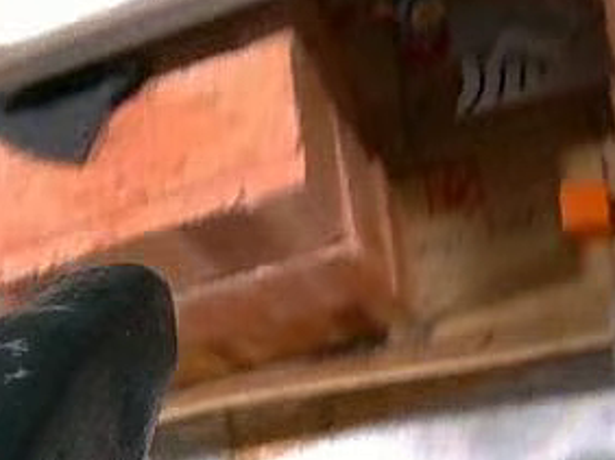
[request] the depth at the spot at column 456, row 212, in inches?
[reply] 22.9 inches
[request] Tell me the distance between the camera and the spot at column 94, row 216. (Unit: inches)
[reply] 17.3 inches
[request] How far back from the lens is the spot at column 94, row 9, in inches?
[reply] 16.9 inches
